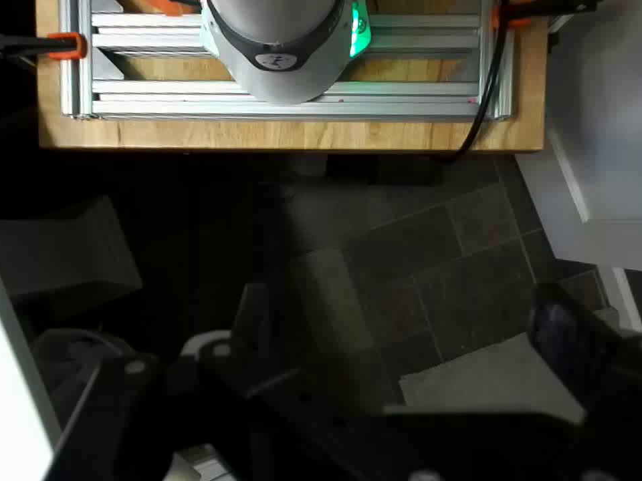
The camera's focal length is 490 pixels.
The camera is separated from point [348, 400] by 1.50 m.
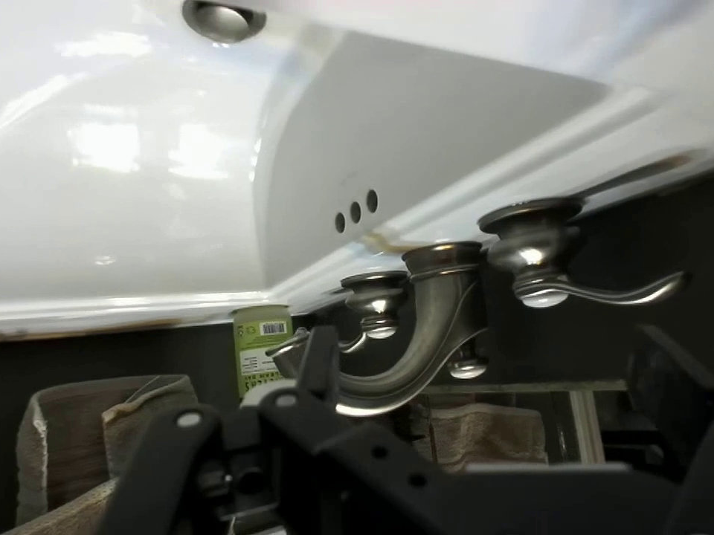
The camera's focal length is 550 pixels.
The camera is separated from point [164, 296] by 0.53 m.
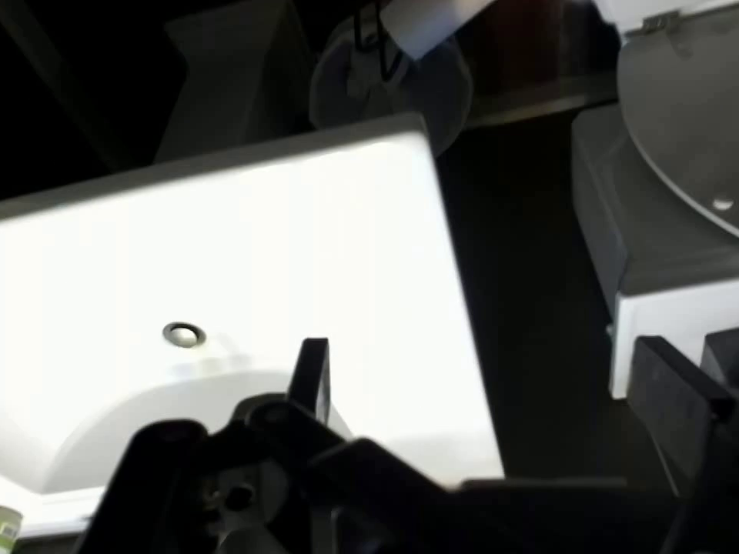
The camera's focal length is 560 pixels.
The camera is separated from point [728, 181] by 0.67 m.
